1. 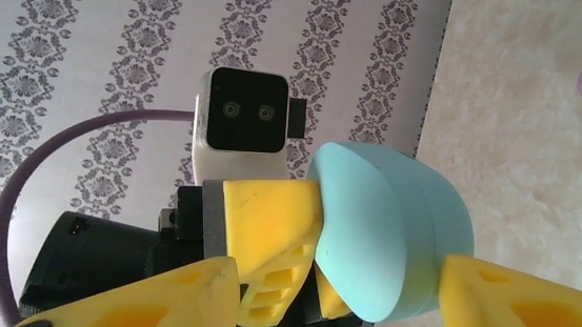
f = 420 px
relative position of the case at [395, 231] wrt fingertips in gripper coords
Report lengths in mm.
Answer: 13 mm to the right, 7 mm up and 6 mm forward
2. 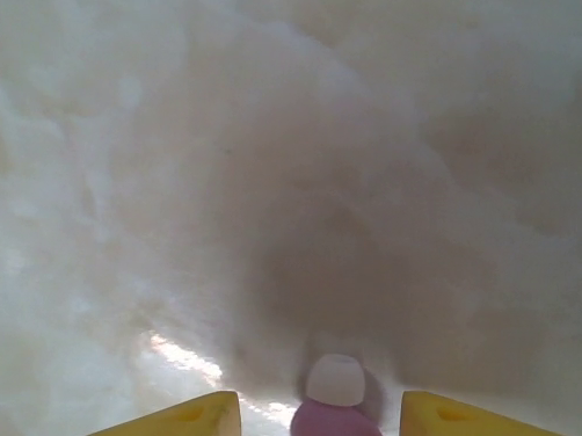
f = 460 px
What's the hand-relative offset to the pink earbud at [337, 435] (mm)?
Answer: 4 mm to the right, 5 mm down and 1 mm back
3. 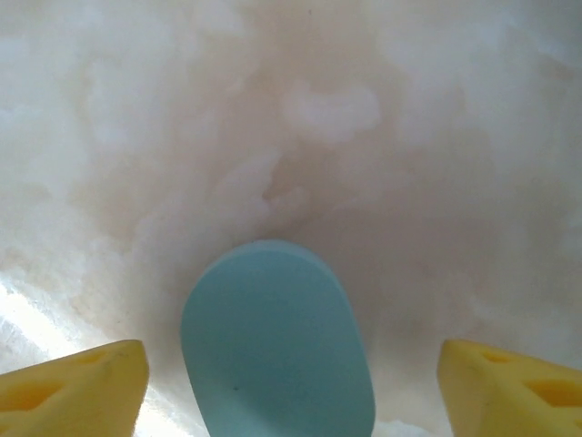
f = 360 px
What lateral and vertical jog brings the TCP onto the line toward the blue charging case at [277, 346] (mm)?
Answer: 4 mm to the left and 12 mm up
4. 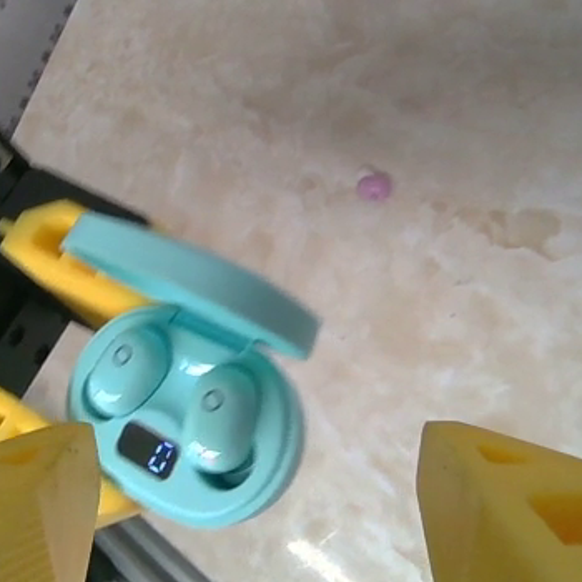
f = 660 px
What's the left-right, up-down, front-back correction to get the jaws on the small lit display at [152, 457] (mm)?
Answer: 22 mm to the left, 36 mm down and 33 mm forward
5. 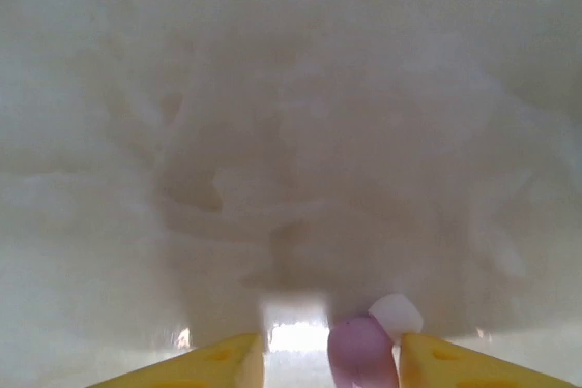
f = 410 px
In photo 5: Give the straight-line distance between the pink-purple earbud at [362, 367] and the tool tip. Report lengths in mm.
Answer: 9 mm
